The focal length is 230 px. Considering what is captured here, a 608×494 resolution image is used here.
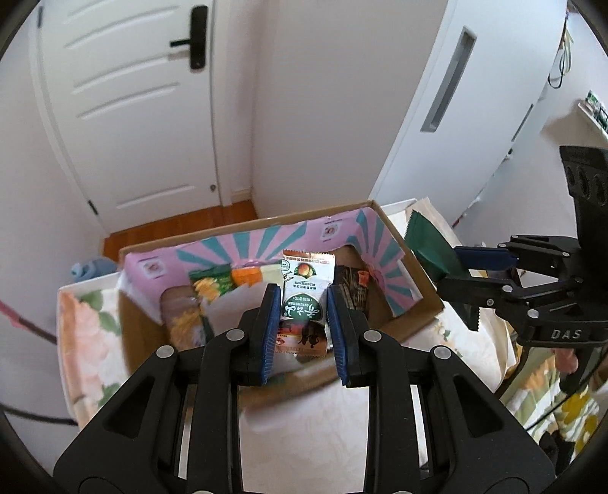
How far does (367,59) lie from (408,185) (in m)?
0.261

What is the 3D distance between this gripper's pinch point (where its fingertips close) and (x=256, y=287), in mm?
107

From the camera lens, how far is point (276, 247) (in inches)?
11.16

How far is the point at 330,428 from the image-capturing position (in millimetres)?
203

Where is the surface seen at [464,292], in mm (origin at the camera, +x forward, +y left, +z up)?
(119, -101, -38)

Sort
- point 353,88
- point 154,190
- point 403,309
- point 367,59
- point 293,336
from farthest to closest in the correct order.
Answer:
1. point 154,190
2. point 353,88
3. point 367,59
4. point 403,309
5. point 293,336

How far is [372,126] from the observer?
34.8 cm

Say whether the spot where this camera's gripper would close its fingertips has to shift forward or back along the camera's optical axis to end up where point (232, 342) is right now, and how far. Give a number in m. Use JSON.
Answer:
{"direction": "back", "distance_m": 0.057}

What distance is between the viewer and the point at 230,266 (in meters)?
0.273

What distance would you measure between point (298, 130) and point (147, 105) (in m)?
0.659

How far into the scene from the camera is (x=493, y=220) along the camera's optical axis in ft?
3.411

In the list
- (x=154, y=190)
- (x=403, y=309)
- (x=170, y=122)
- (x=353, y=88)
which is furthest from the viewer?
(x=154, y=190)

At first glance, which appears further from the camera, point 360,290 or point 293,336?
point 360,290

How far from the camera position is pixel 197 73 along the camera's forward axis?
0.689 metres

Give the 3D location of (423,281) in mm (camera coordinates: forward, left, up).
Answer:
(237, -136, -56)

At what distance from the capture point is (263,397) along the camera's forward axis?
0.145 meters

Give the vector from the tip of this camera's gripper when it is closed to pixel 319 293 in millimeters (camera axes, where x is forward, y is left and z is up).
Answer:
(-12, -8, 3)

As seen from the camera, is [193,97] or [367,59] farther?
[193,97]

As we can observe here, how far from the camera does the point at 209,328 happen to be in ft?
0.704

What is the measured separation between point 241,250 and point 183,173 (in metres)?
0.991

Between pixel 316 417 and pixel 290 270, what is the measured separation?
21.8cm

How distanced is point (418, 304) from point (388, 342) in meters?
0.202

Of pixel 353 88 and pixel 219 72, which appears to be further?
pixel 219 72

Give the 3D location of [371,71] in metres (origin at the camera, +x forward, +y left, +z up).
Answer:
(0.302, -0.108, 0.258)

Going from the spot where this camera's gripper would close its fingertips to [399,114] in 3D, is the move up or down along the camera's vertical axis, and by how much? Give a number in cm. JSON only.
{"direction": "up", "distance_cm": 20.3}

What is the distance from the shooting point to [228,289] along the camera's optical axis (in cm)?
24.9

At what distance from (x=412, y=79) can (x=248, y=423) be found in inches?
18.80
